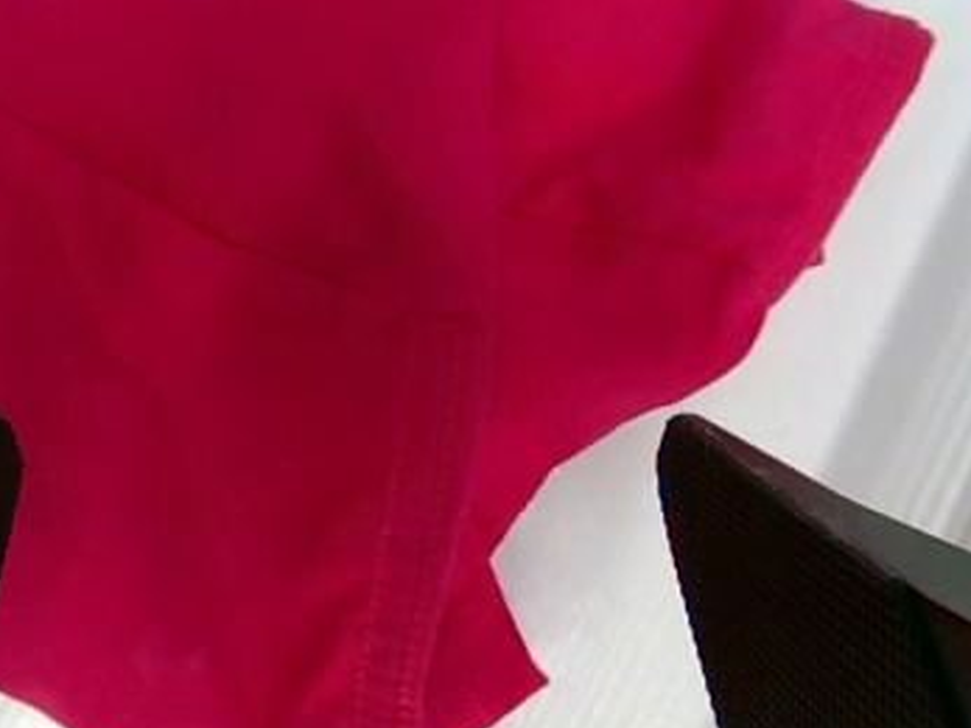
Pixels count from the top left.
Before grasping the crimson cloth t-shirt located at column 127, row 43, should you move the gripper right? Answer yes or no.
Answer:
no
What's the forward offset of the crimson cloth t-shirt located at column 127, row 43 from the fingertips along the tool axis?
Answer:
Roughly 82 mm ahead of the tips.
